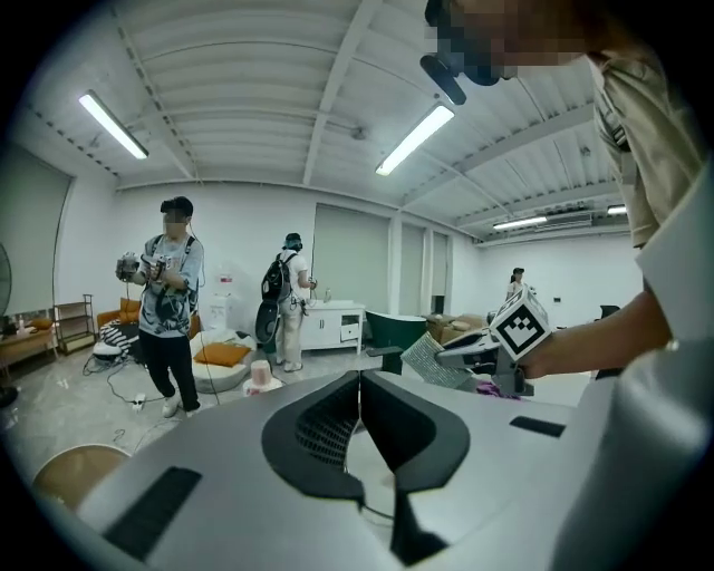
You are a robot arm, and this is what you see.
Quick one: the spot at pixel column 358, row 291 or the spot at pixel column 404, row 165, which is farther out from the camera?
the spot at pixel column 358, row 291

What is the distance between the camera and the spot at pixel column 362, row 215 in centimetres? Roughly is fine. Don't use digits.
three hundred ten centimetres

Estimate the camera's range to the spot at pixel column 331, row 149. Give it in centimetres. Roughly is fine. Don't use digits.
one hundred eighty-two centimetres

